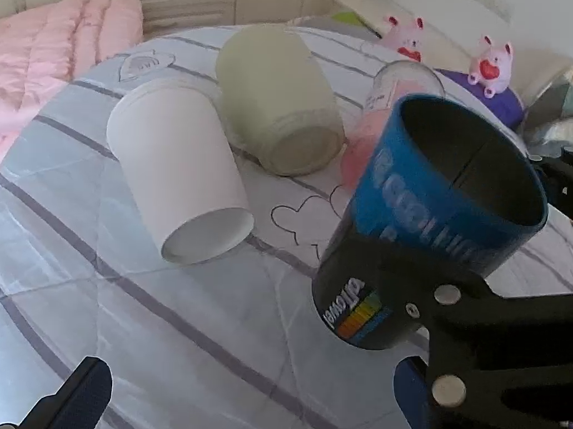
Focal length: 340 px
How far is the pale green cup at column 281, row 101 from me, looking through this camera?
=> Looks like 19.2 centimetres.
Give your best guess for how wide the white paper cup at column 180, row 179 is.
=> It's about 5.9 centimetres across.
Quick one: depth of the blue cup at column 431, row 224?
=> Roughly 9.0 centimetres.
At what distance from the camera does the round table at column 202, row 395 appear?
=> 15.3 centimetres or so.
